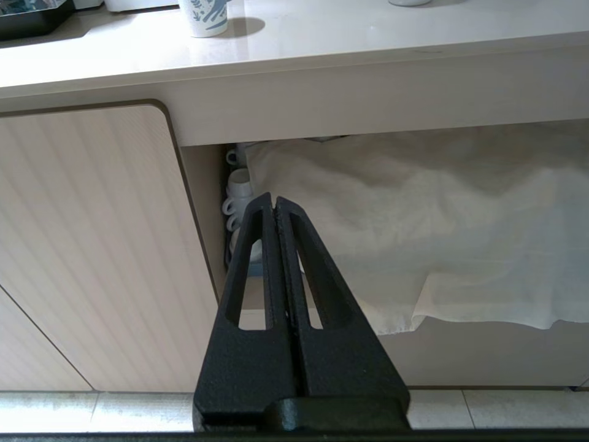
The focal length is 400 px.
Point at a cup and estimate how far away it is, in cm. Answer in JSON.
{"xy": [199, 20], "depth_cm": 48.9}
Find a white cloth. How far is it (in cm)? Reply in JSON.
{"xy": [472, 218], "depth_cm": 70.6}
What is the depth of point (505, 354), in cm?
86.9
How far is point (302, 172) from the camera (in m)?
0.768
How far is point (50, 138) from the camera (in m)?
0.513
